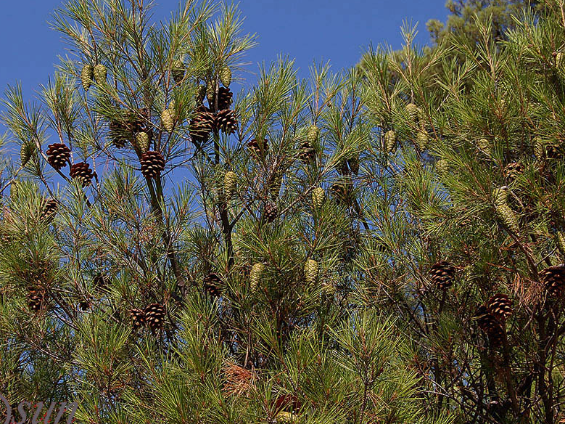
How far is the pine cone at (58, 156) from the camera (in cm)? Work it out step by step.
Edges: (58, 143), (58, 170)
Physical span ≈ 9.5 cm
Apparent span = 170 - 143 = 27 px
Focal length ≈ 770 px
Depth = focal length × physical span / apparent span = 770 × 9.5 / 27 = 270.9 cm
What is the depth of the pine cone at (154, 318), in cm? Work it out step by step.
Edges: (154, 303), (154, 330)
Physical span ≈ 8.1 cm
Apparent span = 330 - 303 = 27 px
Depth = focal length × physical span / apparent span = 770 × 8.1 / 27 = 231.0 cm
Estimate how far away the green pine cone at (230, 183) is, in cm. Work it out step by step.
Edges: (230, 170), (230, 198)
Physical span ≈ 8.6 cm
Apparent span = 198 - 170 = 28 px
Depth = focal length × physical span / apparent span = 770 × 8.6 / 28 = 236.5 cm
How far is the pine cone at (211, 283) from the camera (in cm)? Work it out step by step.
Edges: (213, 272), (213, 296)
Physical span ≈ 7.8 cm
Apparent span = 296 - 272 = 24 px
Depth = focal length × physical span / apparent span = 770 × 7.8 / 24 = 250.2 cm
